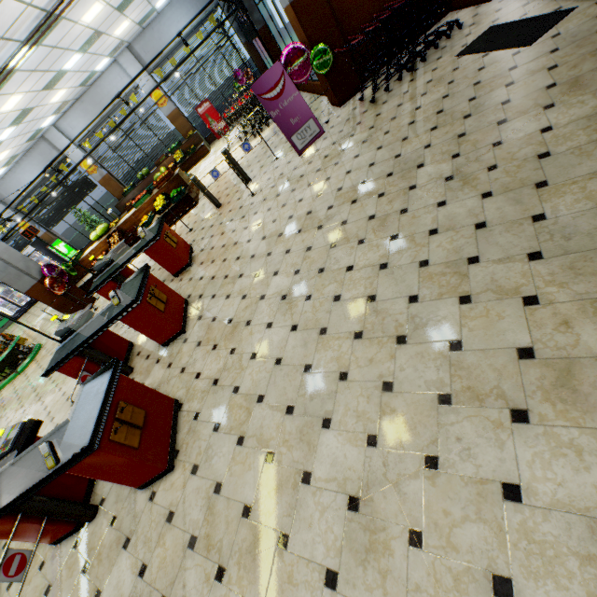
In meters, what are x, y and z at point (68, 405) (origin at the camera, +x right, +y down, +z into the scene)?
(-4.65, 2.16, 6.04)

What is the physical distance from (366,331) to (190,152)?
49.7 ft

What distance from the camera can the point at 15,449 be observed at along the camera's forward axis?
11.3ft

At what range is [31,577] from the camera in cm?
358

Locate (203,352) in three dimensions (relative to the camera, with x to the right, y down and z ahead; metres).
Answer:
(-1.39, 0.79, 4.37)

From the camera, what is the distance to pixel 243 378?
3.54m

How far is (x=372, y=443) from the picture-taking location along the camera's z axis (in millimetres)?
2277

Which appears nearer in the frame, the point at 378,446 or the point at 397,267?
the point at 378,446

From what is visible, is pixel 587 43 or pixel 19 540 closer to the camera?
pixel 19 540

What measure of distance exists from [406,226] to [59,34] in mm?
10363

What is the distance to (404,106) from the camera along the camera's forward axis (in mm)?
5441

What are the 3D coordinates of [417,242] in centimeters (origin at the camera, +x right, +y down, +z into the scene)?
(129, -60, 325)

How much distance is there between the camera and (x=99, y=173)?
1574 centimetres

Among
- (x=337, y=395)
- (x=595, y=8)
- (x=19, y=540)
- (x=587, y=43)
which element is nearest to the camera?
(x=337, y=395)

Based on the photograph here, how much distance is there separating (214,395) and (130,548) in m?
1.62

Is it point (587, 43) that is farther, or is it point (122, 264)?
point (122, 264)

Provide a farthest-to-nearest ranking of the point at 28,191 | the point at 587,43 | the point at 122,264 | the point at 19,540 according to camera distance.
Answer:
the point at 28,191 > the point at 122,264 > the point at 587,43 > the point at 19,540

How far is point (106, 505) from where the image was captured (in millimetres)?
3584

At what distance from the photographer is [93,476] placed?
2973mm

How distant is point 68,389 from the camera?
21.5 ft

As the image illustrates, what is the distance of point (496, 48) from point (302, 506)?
22.6ft

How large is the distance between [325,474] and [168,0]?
18.1 meters

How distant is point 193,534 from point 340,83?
878cm
